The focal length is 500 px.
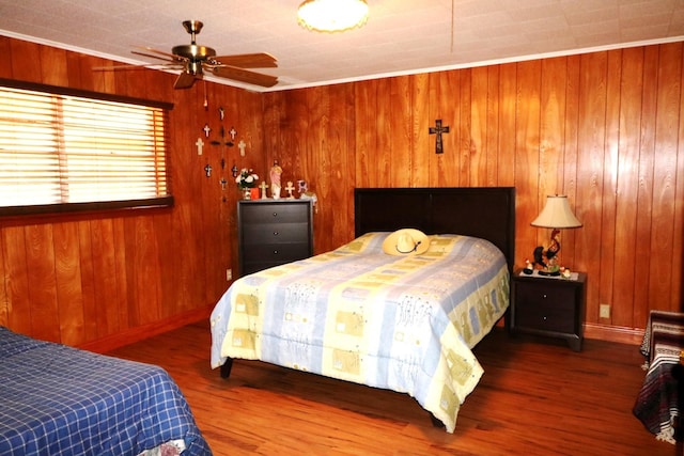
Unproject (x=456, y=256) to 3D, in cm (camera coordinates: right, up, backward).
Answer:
(93, -23, -405)

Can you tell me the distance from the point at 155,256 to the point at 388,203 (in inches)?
86.7

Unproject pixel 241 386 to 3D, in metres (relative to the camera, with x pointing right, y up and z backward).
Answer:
(-0.66, -1.04, -3.28)

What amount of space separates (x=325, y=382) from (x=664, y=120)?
317cm

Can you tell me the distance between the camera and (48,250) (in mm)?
3578

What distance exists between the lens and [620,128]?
391 centimetres

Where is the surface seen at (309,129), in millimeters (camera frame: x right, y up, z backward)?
(-347, 1047, -5312)

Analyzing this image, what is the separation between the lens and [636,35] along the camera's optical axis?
3602mm

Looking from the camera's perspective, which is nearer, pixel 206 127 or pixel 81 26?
pixel 81 26

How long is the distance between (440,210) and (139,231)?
8.76 feet

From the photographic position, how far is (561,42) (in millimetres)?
3754

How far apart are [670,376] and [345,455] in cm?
173

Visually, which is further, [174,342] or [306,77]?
[306,77]

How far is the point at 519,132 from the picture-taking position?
14.1ft

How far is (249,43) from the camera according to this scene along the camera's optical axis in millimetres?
3658

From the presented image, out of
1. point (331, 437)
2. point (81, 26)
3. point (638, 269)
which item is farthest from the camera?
point (638, 269)

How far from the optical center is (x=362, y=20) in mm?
2559

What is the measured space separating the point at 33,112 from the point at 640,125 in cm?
445

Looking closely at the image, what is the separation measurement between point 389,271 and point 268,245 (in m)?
1.73

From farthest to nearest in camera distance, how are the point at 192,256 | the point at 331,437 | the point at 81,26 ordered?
1. the point at 192,256
2. the point at 81,26
3. the point at 331,437

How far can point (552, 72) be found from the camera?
4.12m

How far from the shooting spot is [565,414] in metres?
2.79
